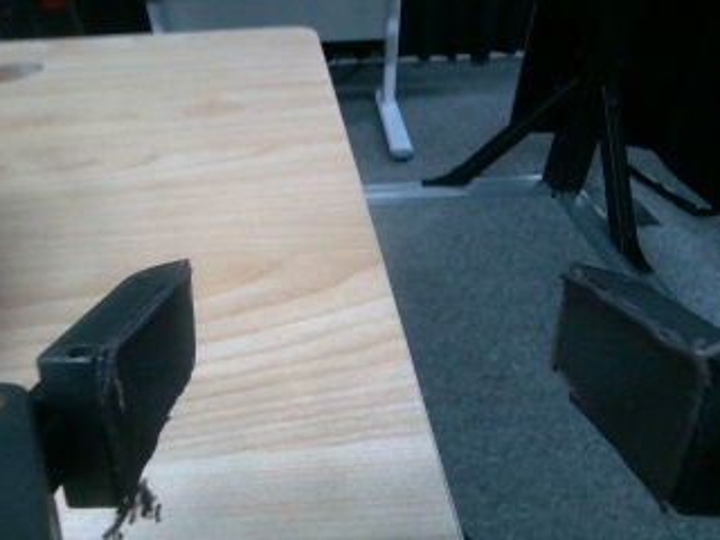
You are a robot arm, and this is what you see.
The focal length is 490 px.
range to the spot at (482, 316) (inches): 39.3
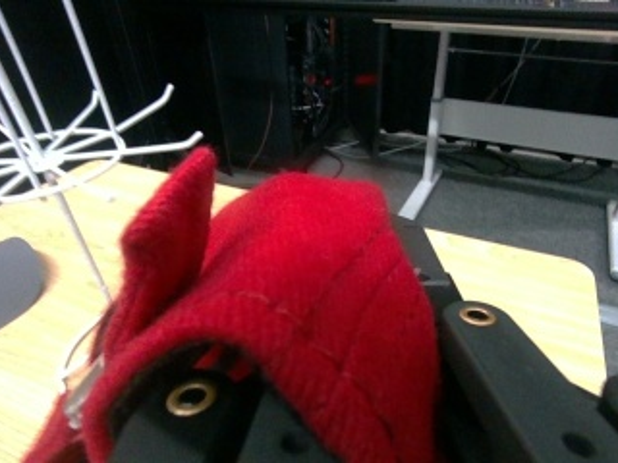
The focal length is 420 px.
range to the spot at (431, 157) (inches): 68.6
